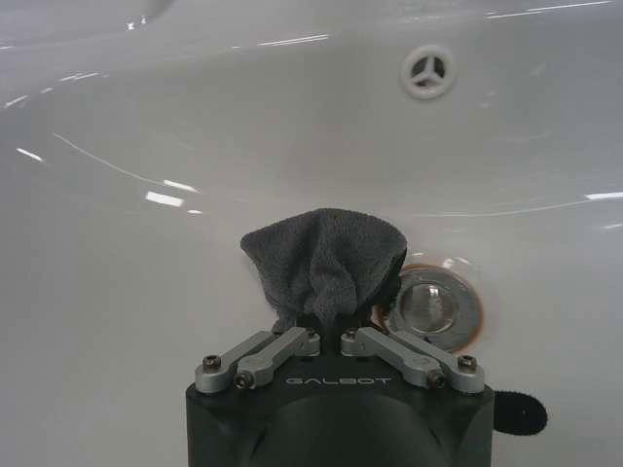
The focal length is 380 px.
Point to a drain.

x=436, y=305

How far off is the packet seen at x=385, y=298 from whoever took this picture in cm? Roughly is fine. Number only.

Can't see any packet.

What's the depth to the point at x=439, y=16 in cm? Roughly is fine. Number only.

20

